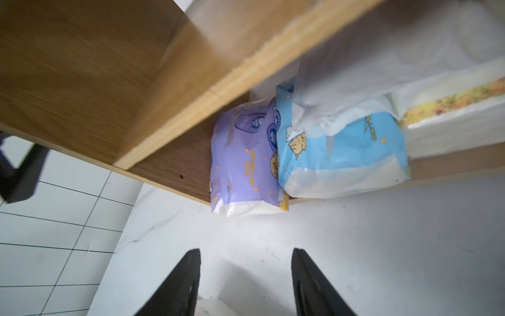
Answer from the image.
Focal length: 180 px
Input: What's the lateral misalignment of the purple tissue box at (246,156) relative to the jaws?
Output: Left: 0.3 centimeters
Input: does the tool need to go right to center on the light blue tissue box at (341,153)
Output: Yep
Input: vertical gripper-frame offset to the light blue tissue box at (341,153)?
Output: Up: 3.0 centimeters
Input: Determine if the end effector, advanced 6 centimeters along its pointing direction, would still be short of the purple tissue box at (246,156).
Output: Yep
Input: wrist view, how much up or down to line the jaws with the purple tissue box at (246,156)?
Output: Up: 0.1 centimeters
